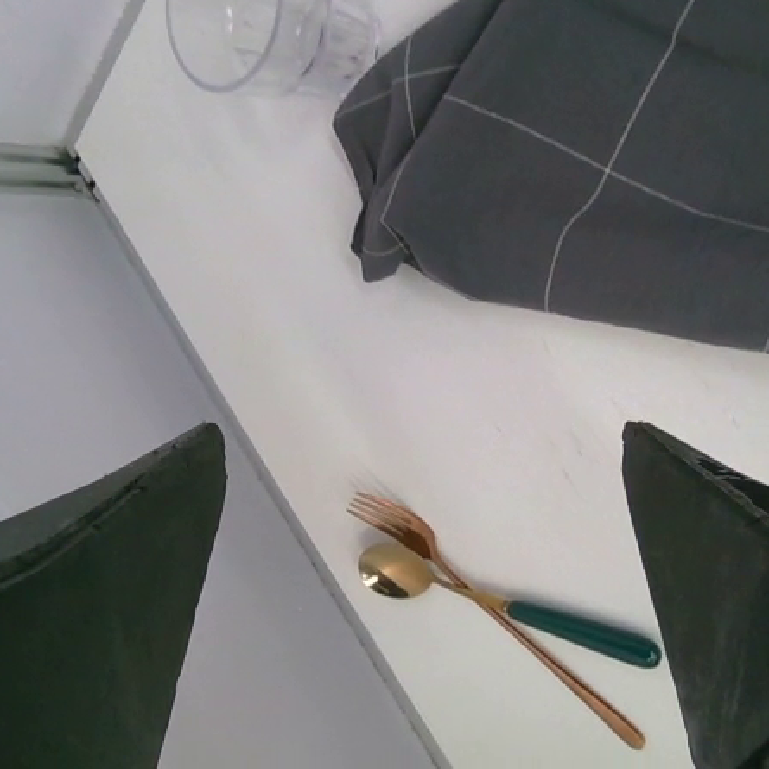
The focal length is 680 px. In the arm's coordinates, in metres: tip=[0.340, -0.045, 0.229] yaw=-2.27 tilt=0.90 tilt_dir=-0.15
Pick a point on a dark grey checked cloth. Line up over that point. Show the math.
Dark grey checked cloth: at (697, 139)
Where the gripper would land: (669, 338)
Error right in the picture ~ 0.015 m
Error up in the picture ~ 0.090 m
Picture right, in the arm's axes = (cos(yaw), sin(yaw)) = (cos(-2.27), sin(-2.27)) = (-0.644, -0.765)
Picture up, in the arm's axes = (-sin(yaw), cos(yaw)) = (0.765, -0.644)
Move = error right * picture right + error up * picture up = 0.015 * (-0.644, -0.765) + 0.090 * (0.765, -0.644) = (0.059, -0.069) m
New position = tip + move = (0.340, -0.045) + (0.059, -0.069) = (0.399, -0.114) m
Length of the move = sqrt(0.059**2 + (-0.069)**2) = 0.091 m
Lined up already (within 0.02 m)? 0.091 >= 0.02, so no
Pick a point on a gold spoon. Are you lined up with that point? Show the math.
Gold spoon: at (394, 571)
Where the gripper would land: (669, 338)
Error right in the picture ~ -0.151 m
Error up in the picture ~ -0.148 m
Picture right, in the arm's axes = (cos(yaw), sin(yaw)) = (cos(-2.27), sin(-2.27)) = (-0.644, -0.765)
Picture up, in the arm's axes = (-sin(yaw), cos(yaw)) = (0.765, -0.644)
Move = error right * picture right + error up * picture up = -0.151 * (-0.644, -0.765) + (-0.148) * (0.765, -0.644) = (-0.016, 0.211) m
New position = tip + move = (0.340, -0.045) + (-0.016, 0.211) = (0.324, 0.166) m
Length of the move = sqrt((-0.016)**2 + 0.211**2) = 0.212 m
Lined up (within 0.02 m)? 0.212 >= 0.02, so no
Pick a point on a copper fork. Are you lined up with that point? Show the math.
Copper fork: at (382, 514)
Where the gripper would land: (669, 338)
Error right in the picture ~ -0.176 m
Error up in the picture ~ -0.123 m
Picture right, in the arm's axes = (cos(yaw), sin(yaw)) = (cos(-2.27), sin(-2.27)) = (-0.644, -0.765)
Picture up, in the arm's axes = (-sin(yaw), cos(yaw)) = (0.765, -0.644)
Move = error right * picture right + error up * picture up = -0.176 * (-0.644, -0.765) + (-0.123) * (0.765, -0.644) = (0.019, 0.214) m
New position = tip + move = (0.340, -0.045) + (0.019, 0.214) = (0.359, 0.169) m
Length of the move = sqrt(0.019**2 + 0.214**2) = 0.215 m
Lined up (within 0.02 m)? 0.215 >= 0.02, so no
